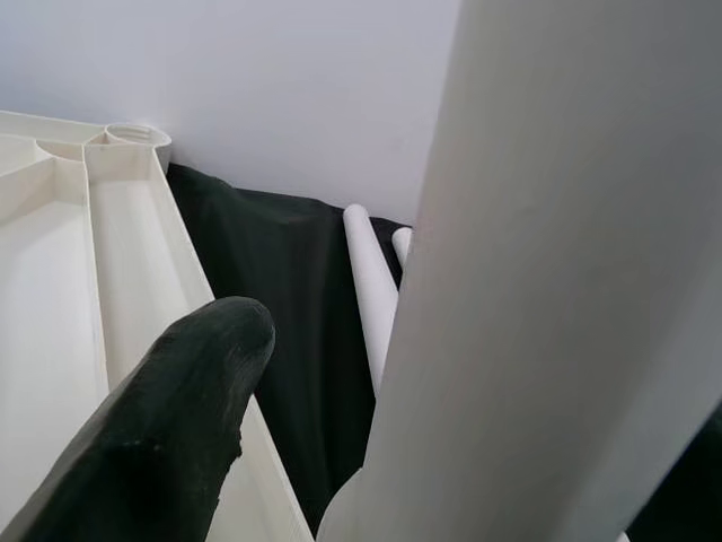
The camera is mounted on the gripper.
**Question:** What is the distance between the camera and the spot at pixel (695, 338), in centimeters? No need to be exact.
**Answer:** It's roughly 5cm from the lens.

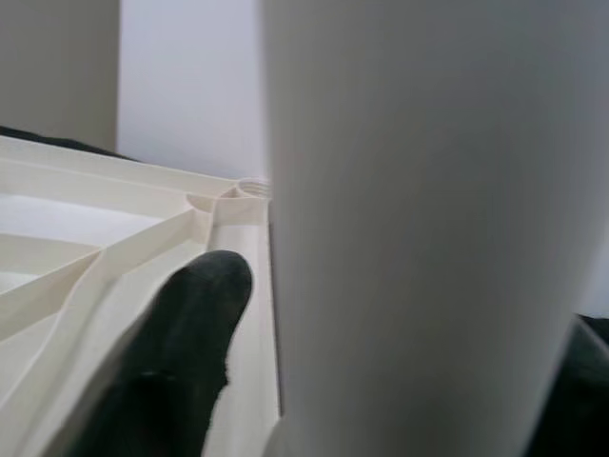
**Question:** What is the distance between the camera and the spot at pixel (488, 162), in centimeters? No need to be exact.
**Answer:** It's roughly 7cm from the lens.

